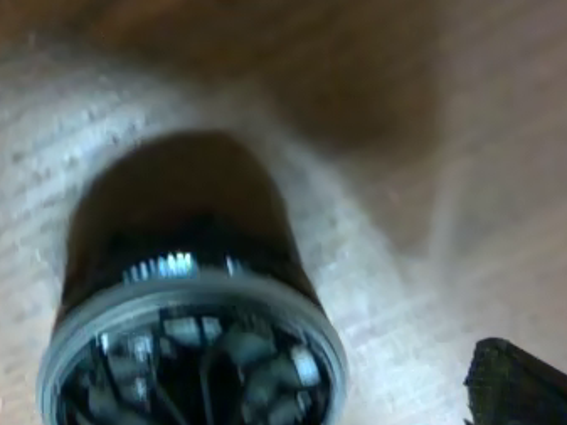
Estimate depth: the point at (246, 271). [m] 0.085 metres.
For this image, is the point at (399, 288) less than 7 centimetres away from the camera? No.
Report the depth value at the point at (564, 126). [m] 0.104 metres.
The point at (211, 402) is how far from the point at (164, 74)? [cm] 5.2 centimetres.
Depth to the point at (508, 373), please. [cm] 9.0 centimetres.
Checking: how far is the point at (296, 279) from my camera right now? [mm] 95 millimetres.
